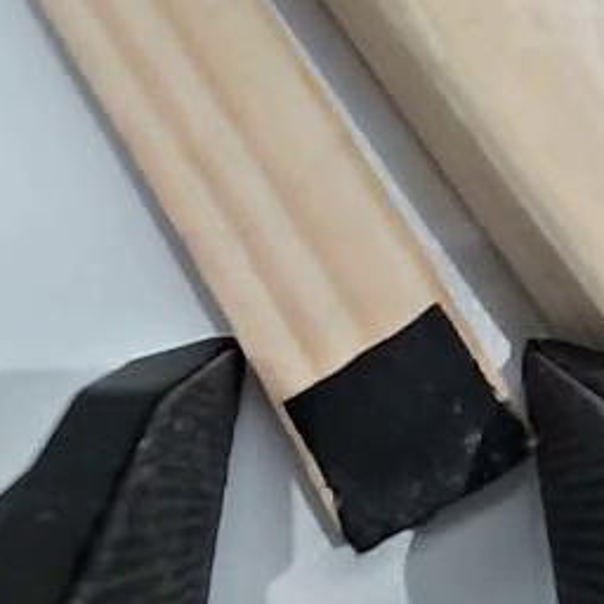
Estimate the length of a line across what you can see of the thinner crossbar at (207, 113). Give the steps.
Physical span: about 2.9 cm
Edge pixels: (132, 157), (304, 59)
Span in the image = sqrt((304 - 132)^2 + (157 - 59)^2) = 198 px
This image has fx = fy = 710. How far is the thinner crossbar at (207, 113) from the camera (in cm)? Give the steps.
Depth = focal length * physical span / span in the image = 710 * 2.9 / 198 = 10.4 cm
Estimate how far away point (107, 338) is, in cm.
10.5
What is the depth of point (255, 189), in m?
0.102
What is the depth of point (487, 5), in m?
0.097
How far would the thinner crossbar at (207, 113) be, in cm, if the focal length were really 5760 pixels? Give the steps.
Depth = focal length * physical span / span in the image = 5760 * 2.9 / 198 = 84.4 cm
